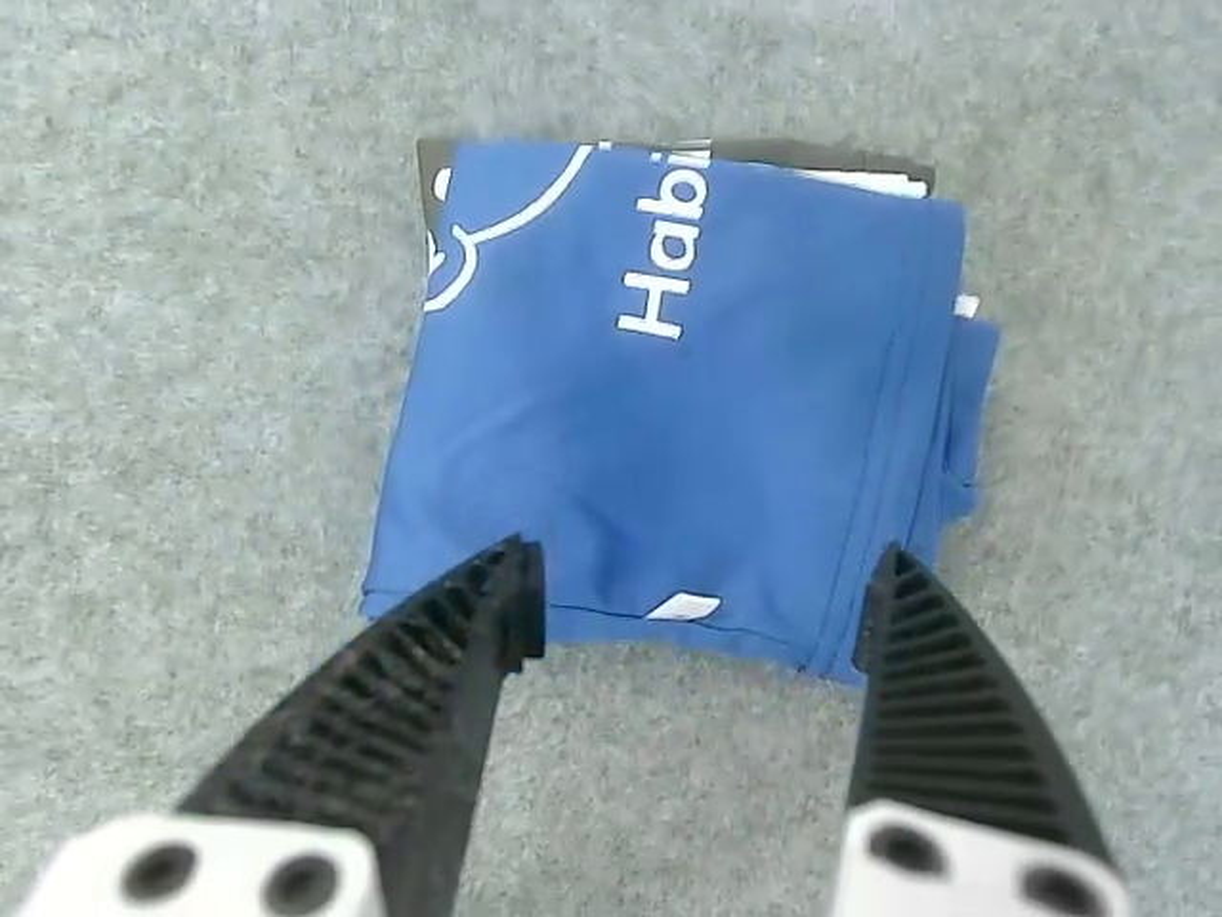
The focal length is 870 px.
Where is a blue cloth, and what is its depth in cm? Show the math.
Position in the image: (697, 373)
Edge pixels: (413, 370), (975, 447)
Span in pixels = √((975 - 413)² + (447 - 370)²) = 567 px
True span ≈ 16.7 cm
Depth = focal length × true span / span in pixels = 870 × 16.7 / 567 = 25.6 cm
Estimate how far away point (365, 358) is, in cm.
29.5
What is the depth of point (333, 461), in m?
0.293
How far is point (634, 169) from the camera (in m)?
0.255
